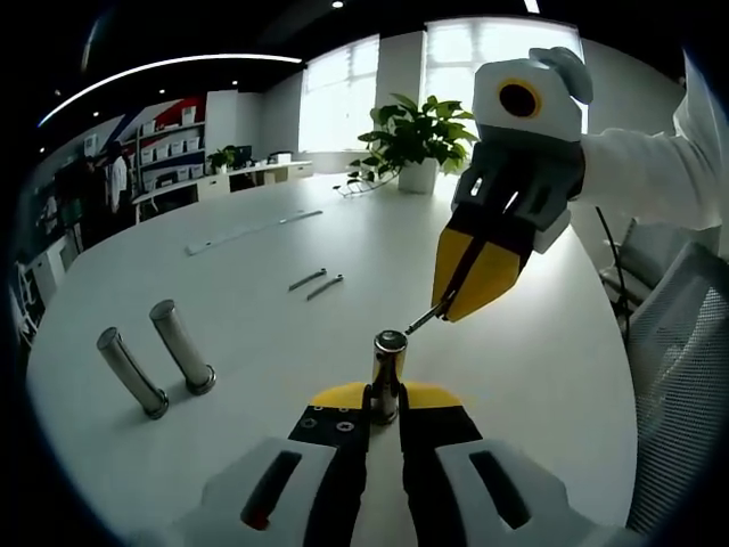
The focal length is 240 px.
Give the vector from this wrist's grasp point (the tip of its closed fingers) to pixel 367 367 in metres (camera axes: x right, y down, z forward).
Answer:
(-0.012, 0.003, 0.045)

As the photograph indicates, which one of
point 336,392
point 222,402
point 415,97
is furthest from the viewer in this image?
point 415,97

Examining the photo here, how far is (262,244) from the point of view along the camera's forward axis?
1.112ft

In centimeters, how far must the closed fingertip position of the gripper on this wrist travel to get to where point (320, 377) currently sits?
5.5

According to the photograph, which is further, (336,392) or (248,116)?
(248,116)

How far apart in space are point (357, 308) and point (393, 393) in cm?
11.7

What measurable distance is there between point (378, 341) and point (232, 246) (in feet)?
1.098

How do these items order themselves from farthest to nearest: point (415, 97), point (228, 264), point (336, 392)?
point (415, 97), point (228, 264), point (336, 392)

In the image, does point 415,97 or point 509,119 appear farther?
point 415,97

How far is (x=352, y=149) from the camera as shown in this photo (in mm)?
3044

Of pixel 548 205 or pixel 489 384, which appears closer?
pixel 548 205

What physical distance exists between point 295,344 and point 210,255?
24.4 centimetres

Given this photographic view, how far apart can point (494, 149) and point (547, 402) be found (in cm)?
18.8

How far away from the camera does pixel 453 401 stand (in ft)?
0.287

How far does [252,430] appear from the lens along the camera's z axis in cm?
10.6

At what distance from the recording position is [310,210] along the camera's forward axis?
1.700 ft

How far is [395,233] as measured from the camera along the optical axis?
15.85 inches

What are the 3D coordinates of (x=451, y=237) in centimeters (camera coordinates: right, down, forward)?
(4.1, -2.4, 13.4)

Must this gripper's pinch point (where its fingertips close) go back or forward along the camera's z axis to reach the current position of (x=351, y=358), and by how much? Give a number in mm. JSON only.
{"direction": "forward", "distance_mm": 50}

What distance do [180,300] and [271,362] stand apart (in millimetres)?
156

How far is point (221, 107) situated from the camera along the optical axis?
3.218 metres

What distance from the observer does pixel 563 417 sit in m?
0.112

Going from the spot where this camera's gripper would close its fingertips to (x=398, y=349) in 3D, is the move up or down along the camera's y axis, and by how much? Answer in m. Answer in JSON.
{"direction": "up", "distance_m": 0.030}

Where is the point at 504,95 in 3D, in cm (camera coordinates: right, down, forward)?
(7.4, -10.9, 9.9)

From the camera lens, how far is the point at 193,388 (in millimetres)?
117

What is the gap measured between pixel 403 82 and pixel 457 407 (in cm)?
307.0

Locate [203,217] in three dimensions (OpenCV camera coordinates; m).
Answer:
(-0.464, -0.161, 0.496)
